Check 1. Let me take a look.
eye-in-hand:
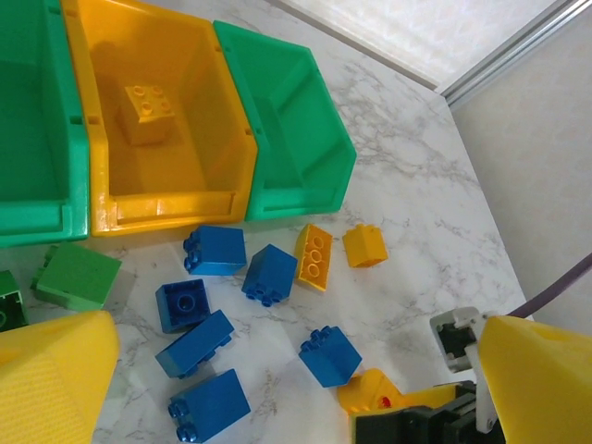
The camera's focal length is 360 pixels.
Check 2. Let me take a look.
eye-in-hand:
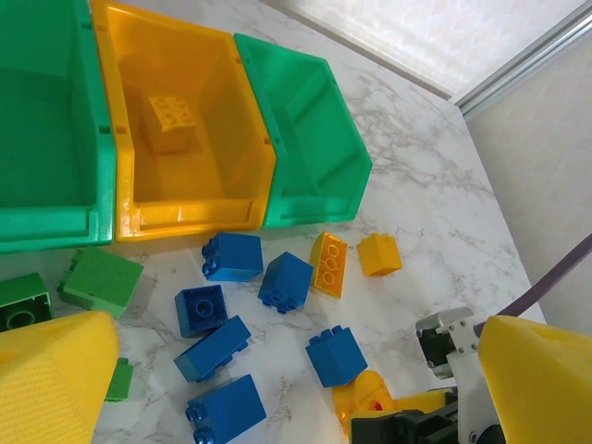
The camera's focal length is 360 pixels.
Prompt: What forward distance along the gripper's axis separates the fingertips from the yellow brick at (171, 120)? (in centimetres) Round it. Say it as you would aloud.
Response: Twenty-three centimetres.

